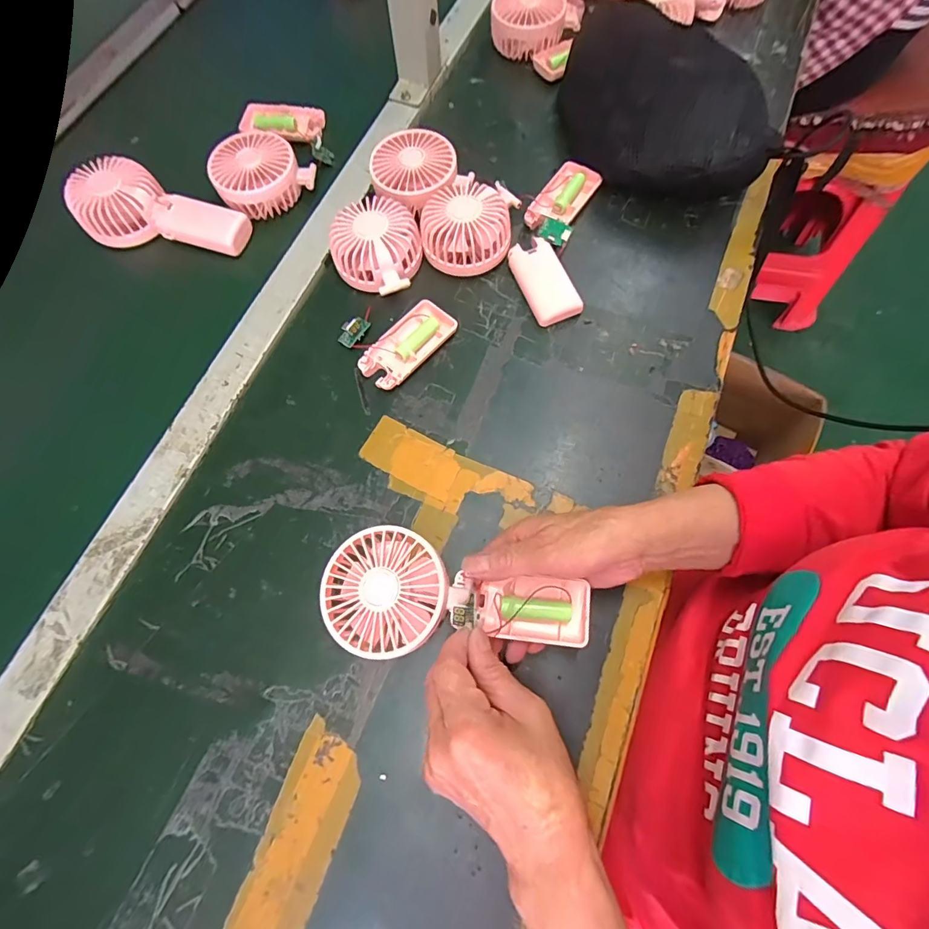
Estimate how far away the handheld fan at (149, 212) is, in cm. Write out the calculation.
Endpoints: (68, 175), (238, 256)
Real size ~ 18.9 cm
Size in pixels = sqrt((238 - 68)**2 + (256 - 175)**2) = 188 px
Focal length ~ 460 px
Distance = focal length * real size / size in pixels = 460 * 18.9 / 188 = 46.2 cm
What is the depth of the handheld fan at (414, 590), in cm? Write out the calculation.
Endpoints: (320, 589), (591, 590)
Real size ~ 18.7 cm
Size in pixels = sqrt((591 - 320)**2 + (590 - 589)**2) = 271 px
Distance = focal length * real size / size in pixels = 460 * 18.7 / 271 = 31.7 cm
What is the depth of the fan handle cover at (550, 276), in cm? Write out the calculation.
Endpoints: (517, 243), (558, 323)
Real size ~ 8.6 cm
Size in pixels = sqrt((558 - 517)**2 + (323 - 243)**2) = 90 px
Distance = focal length * real size / size in pixels = 460 * 8.6 / 90 = 44.0 cm
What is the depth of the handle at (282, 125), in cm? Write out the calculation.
Endpoints: (240, 118), (324, 127)
Real size ~ 9.7 cm
Size in pixels = sqrt((324 - 240)**2 + (127 - 118)**2) = 84 px
Distance = focal length * real size / size in pixels = 460 * 9.7 / 84 = 53.1 cm
